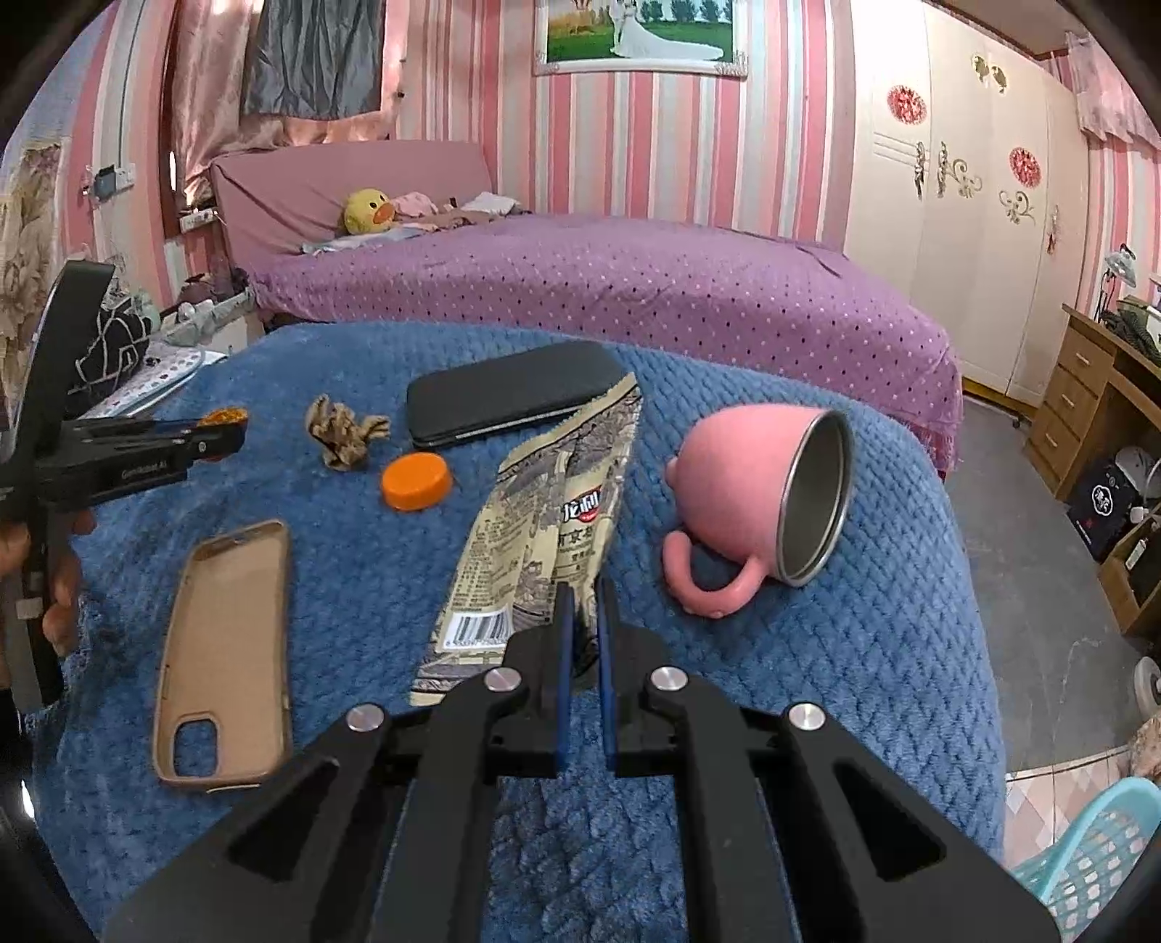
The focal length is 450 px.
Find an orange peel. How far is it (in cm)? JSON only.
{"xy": [227, 416], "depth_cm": 20.6}
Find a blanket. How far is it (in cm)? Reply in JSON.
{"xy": [871, 653], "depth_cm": 14.8}
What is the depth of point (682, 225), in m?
2.022
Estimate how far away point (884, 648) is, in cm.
14.8
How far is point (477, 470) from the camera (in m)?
0.257
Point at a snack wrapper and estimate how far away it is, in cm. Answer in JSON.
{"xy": [552, 508], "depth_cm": 15.8}
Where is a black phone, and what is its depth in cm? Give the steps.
Pixel: (509, 403)
Endpoints: (406, 417), (623, 366)
Span in pixels = sqrt((623 - 406)^2 + (417 - 366)^2) = 223 px
Actual span: about 15.8 cm
Depth = focal length * actual span / span in pixels = 450 * 15.8 / 223 = 31.9 cm
